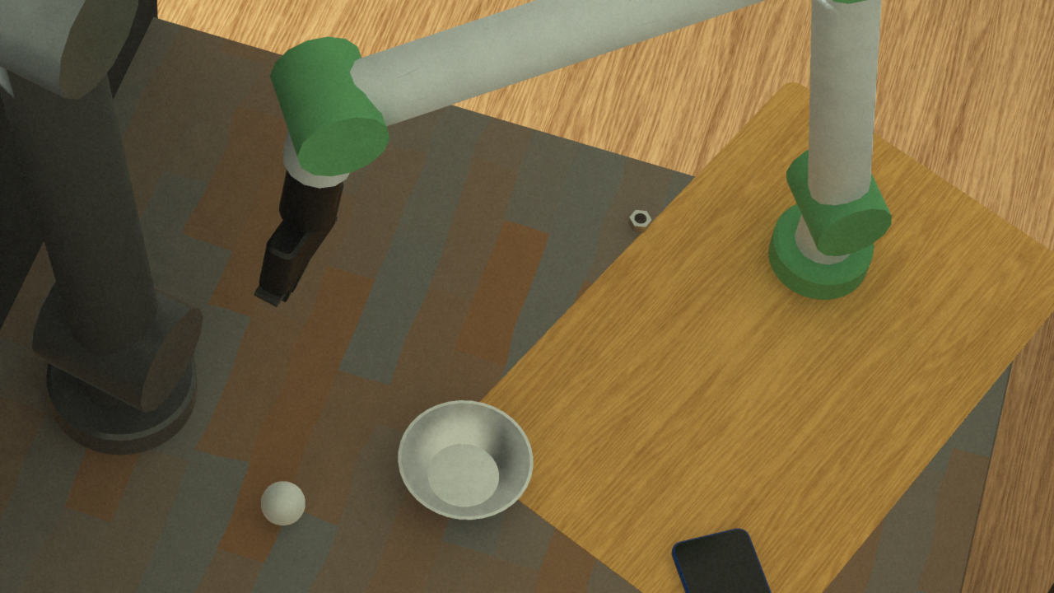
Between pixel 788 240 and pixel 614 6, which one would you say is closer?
pixel 614 6

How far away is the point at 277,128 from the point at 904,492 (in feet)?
2.34

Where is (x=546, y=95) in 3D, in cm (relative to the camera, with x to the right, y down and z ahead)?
(2.7, -27.7, 352.1)

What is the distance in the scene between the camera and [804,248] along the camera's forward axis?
246.9cm

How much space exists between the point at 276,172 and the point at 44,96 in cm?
69.1

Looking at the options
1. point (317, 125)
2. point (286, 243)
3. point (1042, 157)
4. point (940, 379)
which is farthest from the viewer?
point (1042, 157)

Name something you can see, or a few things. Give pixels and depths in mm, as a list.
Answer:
- ball (282, 503): 2278 mm
- bowl (465, 459): 2356 mm

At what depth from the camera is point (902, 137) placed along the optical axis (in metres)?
3.54

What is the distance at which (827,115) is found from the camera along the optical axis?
2.26 meters

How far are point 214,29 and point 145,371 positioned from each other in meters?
1.38

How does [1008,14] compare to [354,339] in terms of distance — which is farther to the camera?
[1008,14]

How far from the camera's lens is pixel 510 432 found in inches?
92.56

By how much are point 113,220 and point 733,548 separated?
665 mm

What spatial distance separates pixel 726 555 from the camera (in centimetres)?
232.3

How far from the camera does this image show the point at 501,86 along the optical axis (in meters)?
2.04

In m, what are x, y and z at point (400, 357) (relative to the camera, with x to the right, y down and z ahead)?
(-0.119, 0.057, 2.414)

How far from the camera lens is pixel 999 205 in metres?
3.49

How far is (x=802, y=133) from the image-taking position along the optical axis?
259.8 cm
